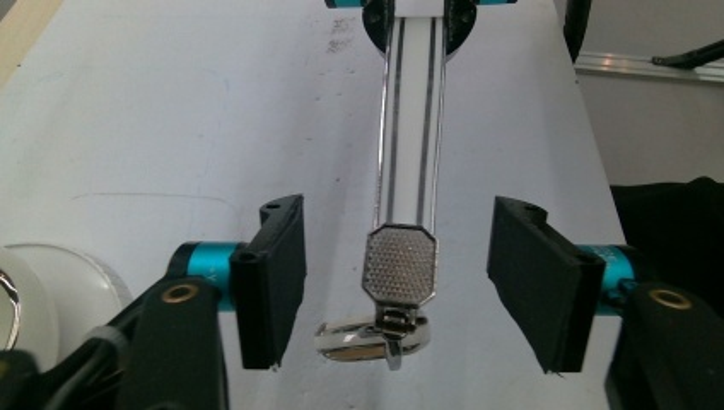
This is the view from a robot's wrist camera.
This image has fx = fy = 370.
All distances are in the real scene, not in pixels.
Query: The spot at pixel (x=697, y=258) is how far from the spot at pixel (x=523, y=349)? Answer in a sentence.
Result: The Euclidean distance from the spot at pixel (x=523, y=349) to the spot at pixel (x=697, y=258) measures 0.246 m.
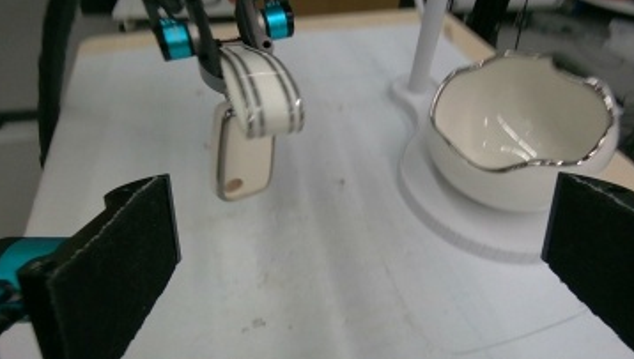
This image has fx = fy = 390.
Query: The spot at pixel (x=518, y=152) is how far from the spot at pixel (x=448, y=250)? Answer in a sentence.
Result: The Euclidean distance from the spot at pixel (x=448, y=250) to the spot at pixel (x=518, y=152) measures 0.115 m.
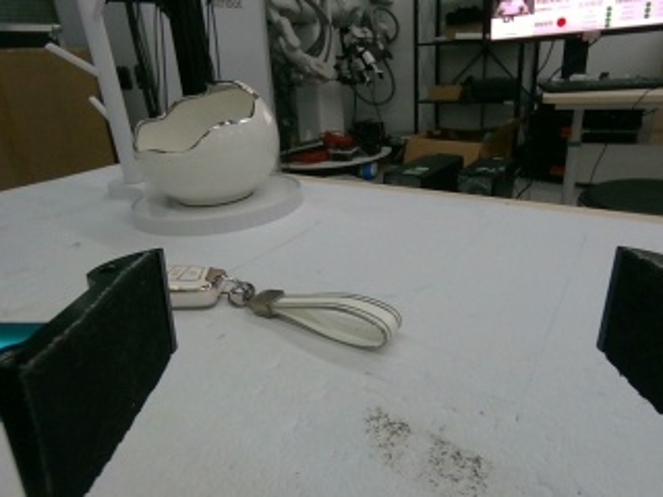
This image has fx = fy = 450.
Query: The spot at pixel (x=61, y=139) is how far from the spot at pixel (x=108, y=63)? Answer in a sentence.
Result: The Euclidean distance from the spot at pixel (x=108, y=63) to the spot at pixel (x=61, y=139) measures 1.528 m.
